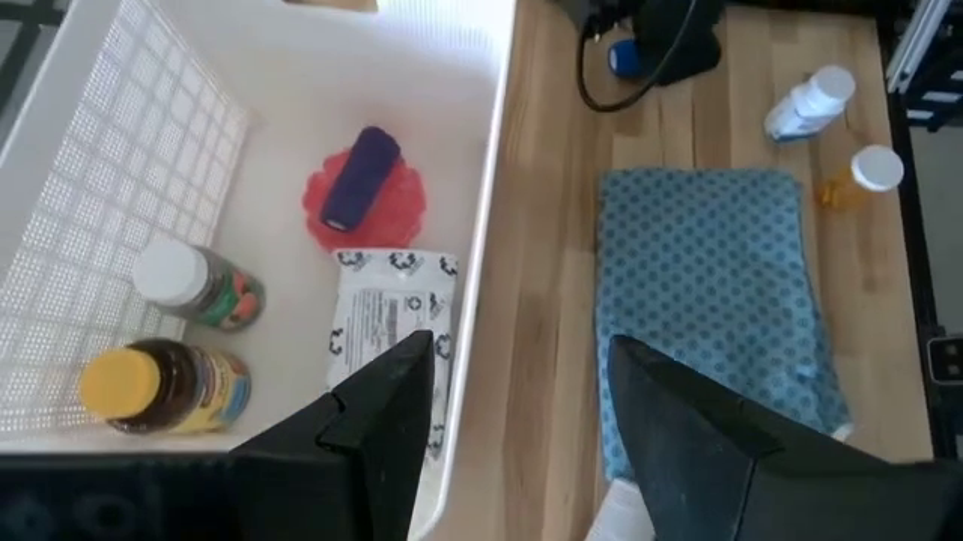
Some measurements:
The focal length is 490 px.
Do you know how wide the white cap at (172, 263) is, in cm? Number only. -> 5.3
Which object lies further away from the lens, the white printed packet or the yellow cap at (122, 374)? -> white printed packet
